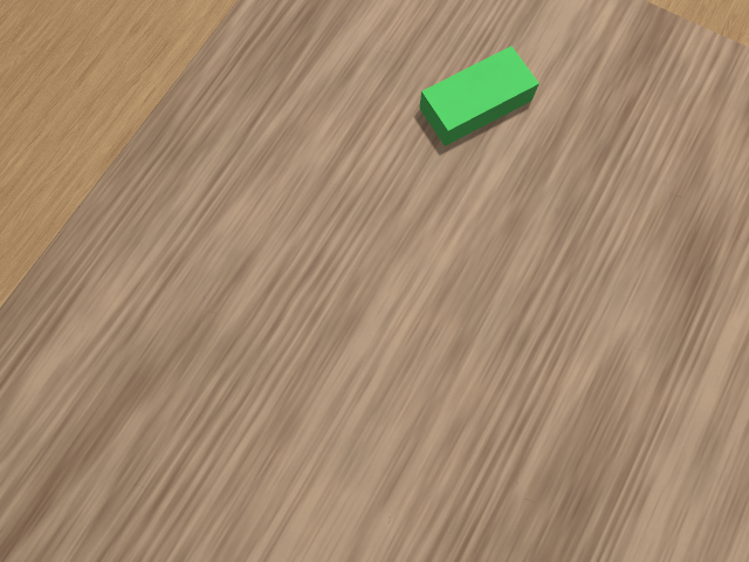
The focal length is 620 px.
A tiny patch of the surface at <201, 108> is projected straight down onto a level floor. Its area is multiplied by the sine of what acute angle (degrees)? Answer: ~90 deg
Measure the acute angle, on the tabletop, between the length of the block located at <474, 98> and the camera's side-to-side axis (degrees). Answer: ~30 deg
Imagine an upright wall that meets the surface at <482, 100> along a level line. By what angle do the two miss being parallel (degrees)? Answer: ~90 deg
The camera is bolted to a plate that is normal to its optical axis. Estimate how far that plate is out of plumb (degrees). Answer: ~74 deg
